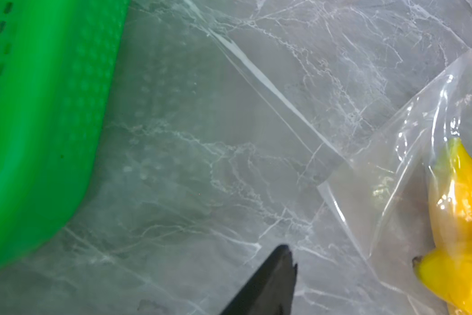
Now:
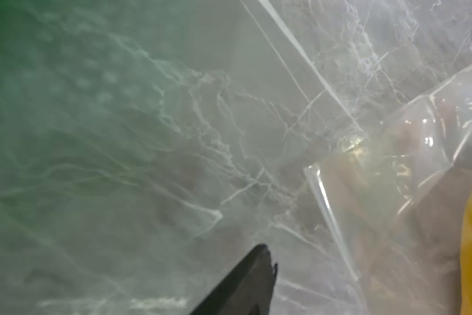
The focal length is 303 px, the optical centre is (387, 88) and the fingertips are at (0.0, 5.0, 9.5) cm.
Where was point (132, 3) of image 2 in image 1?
[185, 108]
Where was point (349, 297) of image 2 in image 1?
[361, 296]
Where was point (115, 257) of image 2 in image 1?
[192, 285]
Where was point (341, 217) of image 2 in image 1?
[347, 215]
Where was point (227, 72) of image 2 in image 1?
[253, 143]
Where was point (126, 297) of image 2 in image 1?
[202, 313]
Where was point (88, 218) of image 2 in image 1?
[172, 260]
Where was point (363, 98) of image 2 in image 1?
[352, 143]
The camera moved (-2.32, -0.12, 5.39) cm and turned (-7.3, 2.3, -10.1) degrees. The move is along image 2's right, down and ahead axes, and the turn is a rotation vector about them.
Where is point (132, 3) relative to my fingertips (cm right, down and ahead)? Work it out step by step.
In image 1: (185, 108)
Lens distortion: small
Without the rotation = (185, 108) rotated by (7.3, -2.3, 10.1) degrees = (168, 31)
Shift in x = 168 - 132 = 36 px
Pixels from centre = 168 - 387 = -219 px
Depth = (focal length · move right - pixels from centre · move ahead) / shift = (303 · (-2.32) - (-219) · 5.39) / 36 = (-702.96 - (-1180.41)) / 36 = 477.45 / 36 = 13.3 cm
Right of the camera ≈ -11.2 cm
Down from the camera ≈ -3.5 cm
Offset = (right, down, depth) - fingertips = (-11.2, -3.5, 13.3) - (0.0, 5.0, 9.5) = (-11.2, -8.5, 3.8) cm
Between the fingers? no
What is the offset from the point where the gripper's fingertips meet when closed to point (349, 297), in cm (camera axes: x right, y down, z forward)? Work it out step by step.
In image 1: (361, 296)
Lens distortion: small
Without the rotation = (361, 296) rotated by (7.3, -2.3, 10.1) degrees = (321, 237)
Shift in y = 237 - 297 = -60 px
Pixels from centre = 237 - 88 = 149 px
Depth = (focal length · move down - pixels from centre · move ahead) / shift = (303 · (-0.12) - 149 · 5.39) / (-60) = (-36.36 - 803.11) / (-60) = -839.47 / (-60) = 14.0 cm
Right of the camera ≈ -1.7 cm
Down from the camera ≈ 9.0 cm
Offset = (right, down, depth) - fingertips = (-1.7, 9.0, 14.0) - (0.0, 5.0, 9.5) = (-1.7, 4.0, 4.5) cm
Between the fingers? no
